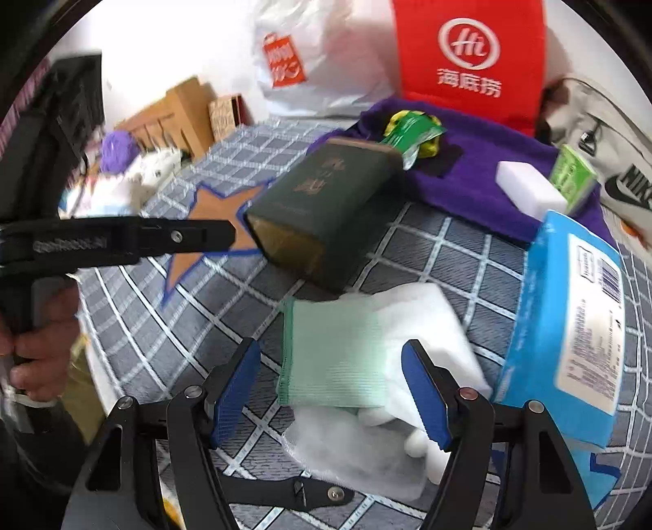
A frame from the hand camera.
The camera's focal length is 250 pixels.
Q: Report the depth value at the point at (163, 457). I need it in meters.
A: around 0.124 meters
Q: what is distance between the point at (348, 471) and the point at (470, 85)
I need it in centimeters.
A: around 45.7 centimeters
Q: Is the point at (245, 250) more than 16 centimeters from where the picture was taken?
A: yes
